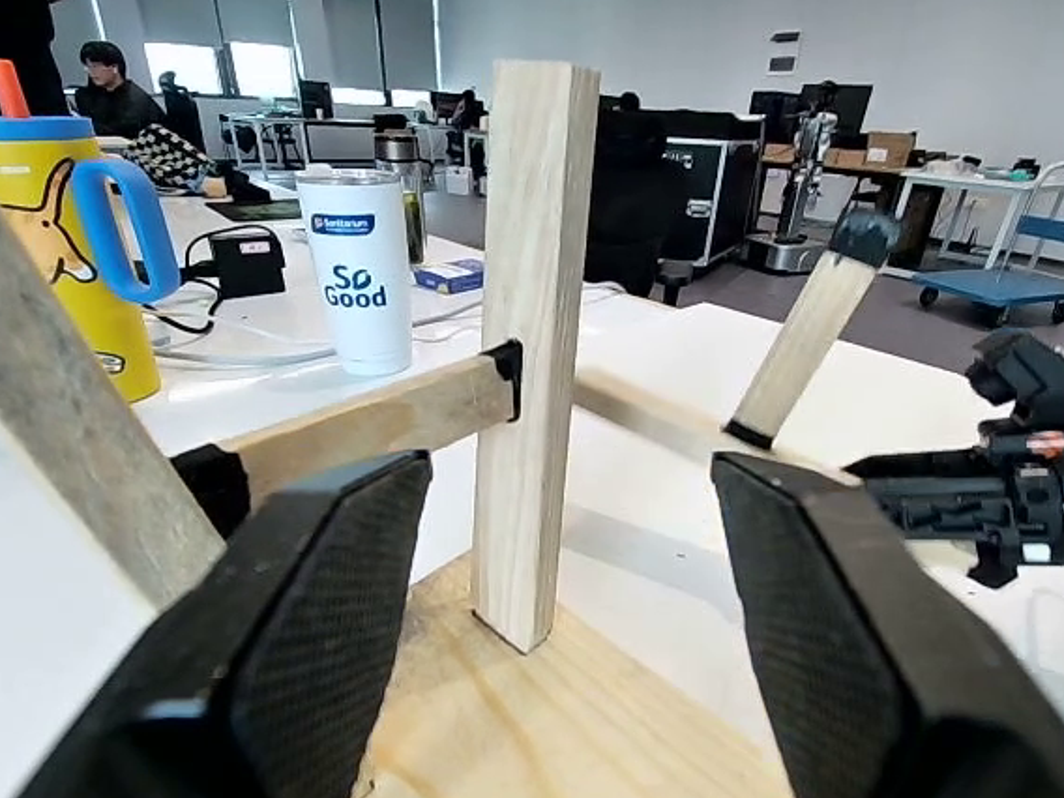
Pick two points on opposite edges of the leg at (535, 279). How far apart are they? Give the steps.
True span: about 21.5 cm
Opposite edges: (515, 646), (547, 65)
Apparent span = sqrt((547 - 515)^2 + (646 - 65)^2) = 582 px
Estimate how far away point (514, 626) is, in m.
0.237
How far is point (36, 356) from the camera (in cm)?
9.6
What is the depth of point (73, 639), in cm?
26.1
